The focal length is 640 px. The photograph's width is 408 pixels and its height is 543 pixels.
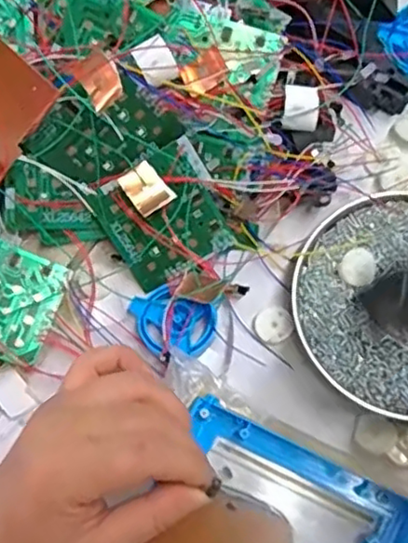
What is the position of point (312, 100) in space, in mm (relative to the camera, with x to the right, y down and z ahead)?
(65, -103, 390)

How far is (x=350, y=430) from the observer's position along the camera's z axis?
1.249ft

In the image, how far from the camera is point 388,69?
0.428 metres

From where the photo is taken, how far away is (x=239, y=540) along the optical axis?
1.078ft

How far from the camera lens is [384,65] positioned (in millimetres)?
428

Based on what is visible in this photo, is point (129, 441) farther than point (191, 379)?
No

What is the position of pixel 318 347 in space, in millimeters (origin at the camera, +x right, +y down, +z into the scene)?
(68, 45, 384)

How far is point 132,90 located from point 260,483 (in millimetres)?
233

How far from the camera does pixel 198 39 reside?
0.392m

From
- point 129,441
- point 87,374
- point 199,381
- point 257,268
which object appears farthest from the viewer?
point 257,268

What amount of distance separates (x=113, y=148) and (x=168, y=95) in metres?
0.045

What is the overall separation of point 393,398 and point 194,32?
0.248m

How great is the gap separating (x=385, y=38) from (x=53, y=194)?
247 mm

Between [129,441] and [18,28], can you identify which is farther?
[18,28]

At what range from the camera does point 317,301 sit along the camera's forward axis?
391 mm

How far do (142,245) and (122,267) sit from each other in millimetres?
24

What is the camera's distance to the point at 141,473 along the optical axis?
0.274 m

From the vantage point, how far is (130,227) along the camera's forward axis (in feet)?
1.302

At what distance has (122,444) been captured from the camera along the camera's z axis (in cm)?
27.7

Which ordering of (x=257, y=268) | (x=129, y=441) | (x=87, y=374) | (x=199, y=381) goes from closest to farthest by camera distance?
(x=129, y=441), (x=87, y=374), (x=199, y=381), (x=257, y=268)

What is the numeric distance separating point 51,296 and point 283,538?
19.5 centimetres

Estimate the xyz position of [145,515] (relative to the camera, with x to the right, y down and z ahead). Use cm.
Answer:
(-2.7, 11.2, 29.0)

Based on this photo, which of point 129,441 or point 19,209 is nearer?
point 129,441
